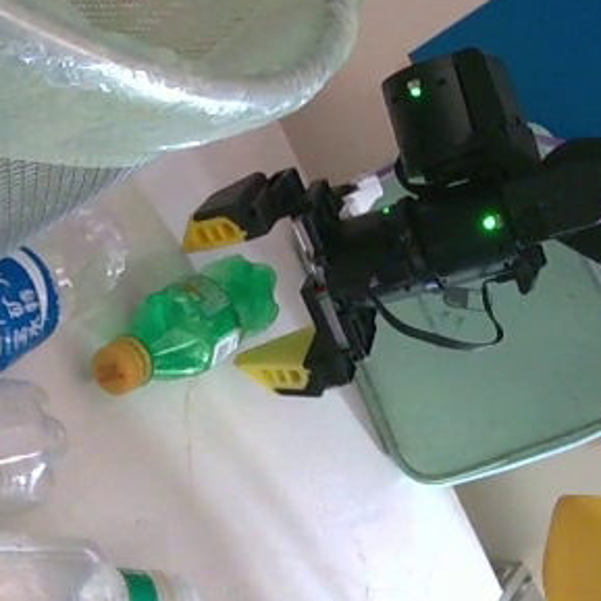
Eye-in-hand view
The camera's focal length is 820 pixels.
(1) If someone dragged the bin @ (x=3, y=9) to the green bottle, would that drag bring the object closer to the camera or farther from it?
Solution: farther
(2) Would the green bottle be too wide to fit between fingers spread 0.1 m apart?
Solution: no
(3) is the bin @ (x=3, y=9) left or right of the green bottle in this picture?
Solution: left
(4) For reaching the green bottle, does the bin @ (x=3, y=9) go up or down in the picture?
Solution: down
